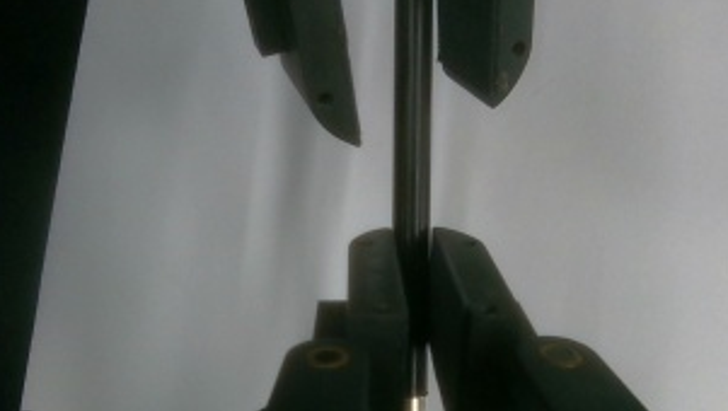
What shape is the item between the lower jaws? Long, straight and thin
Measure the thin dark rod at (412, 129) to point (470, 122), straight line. around 87 millimetres
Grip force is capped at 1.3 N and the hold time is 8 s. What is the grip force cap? 1.3 N
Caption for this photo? Gripper jaws around an upright rod
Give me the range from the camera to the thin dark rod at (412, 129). around 94 millimetres
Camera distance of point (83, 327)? around 146 millimetres
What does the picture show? Dark gripper jaws are positioned around a shiny upright rod against a pale grey background.
